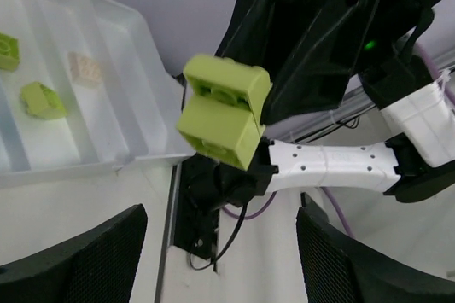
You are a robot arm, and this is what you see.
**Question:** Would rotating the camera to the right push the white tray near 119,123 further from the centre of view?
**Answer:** yes

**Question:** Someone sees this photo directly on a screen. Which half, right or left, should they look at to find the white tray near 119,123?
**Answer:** left

